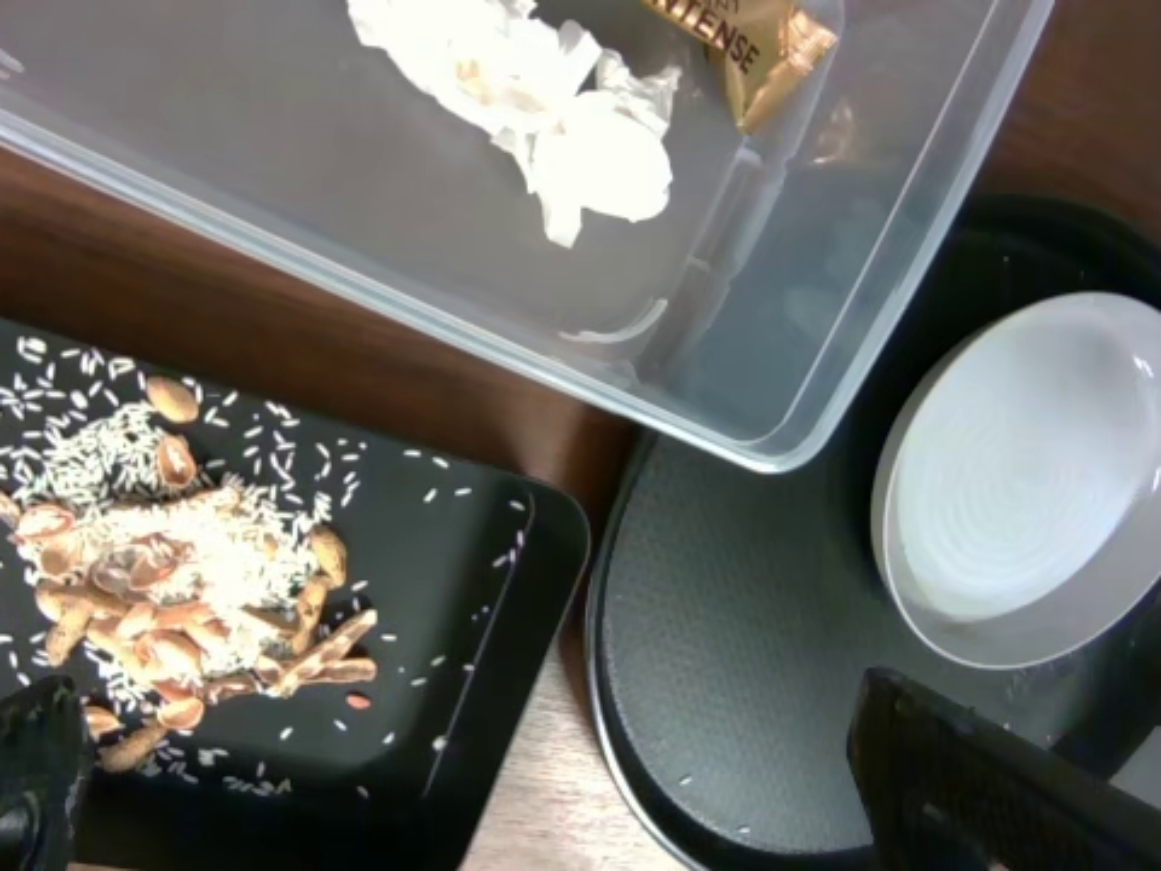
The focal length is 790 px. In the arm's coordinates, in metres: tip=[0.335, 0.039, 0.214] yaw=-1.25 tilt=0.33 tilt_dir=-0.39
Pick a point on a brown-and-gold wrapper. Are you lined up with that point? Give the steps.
Brown-and-gold wrapper: at (767, 39)
Spot straight below the gripper: (349, 404)
Offset right in the image ≈ 0.148 m
Offset up in the image ≈ 0.135 m
Image right, in the arm's axes = (cos(yaw), sin(yaw)) = (cos(-1.25), sin(-1.25)) = (0.315, -0.949)
Image up, in the arm's axes = (-sin(yaw), cos(yaw)) = (0.949, 0.315)
Move = offset right × image right + offset up × image up = 0.148 × (0.315, -0.949) + 0.135 × (0.949, 0.315) = (0.175, -0.098) m
New position = tip + move = (0.335, 0.039) + (0.175, -0.098) = (0.510, -0.059) m
Length of the move = √(0.175² + (-0.098)²) = 0.201 m
Lined up (within 0.02 m)? 0.201 ≥ 0.02, so no
